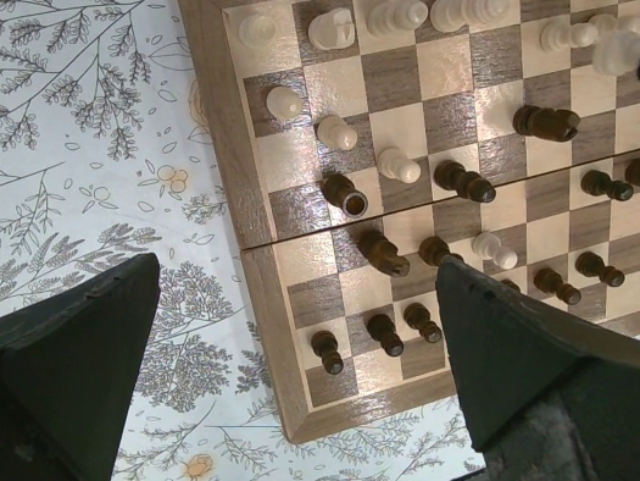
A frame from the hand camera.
**Question:** From the camera's view, which side of the pale chessmen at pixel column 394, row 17, left or right, is farther from the gripper?
**Answer:** right

**Question:** If this photo were flipped horizontally, would the pale chessmen appear on the right or left side of the gripper?
**Answer:** left

